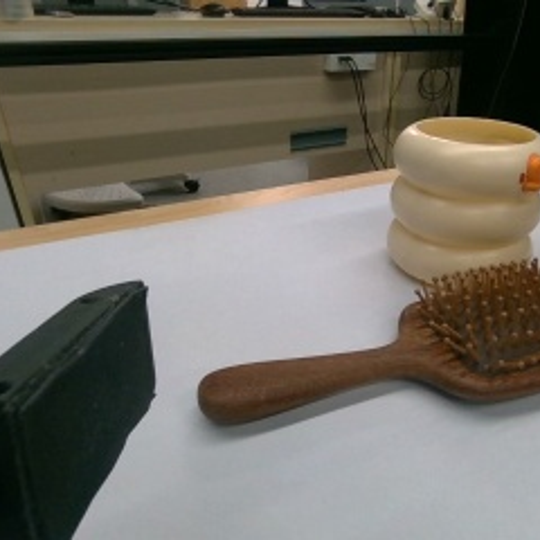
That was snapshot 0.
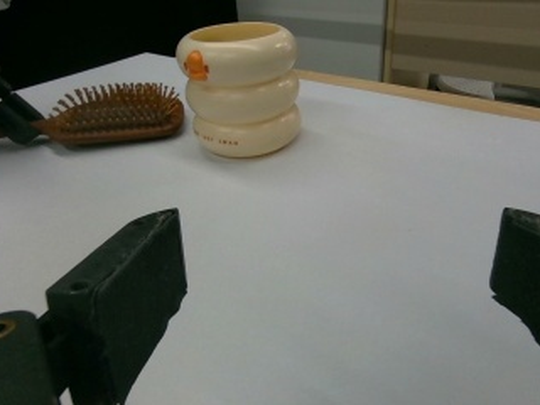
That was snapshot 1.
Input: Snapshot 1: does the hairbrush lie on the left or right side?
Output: left
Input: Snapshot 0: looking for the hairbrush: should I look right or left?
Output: right
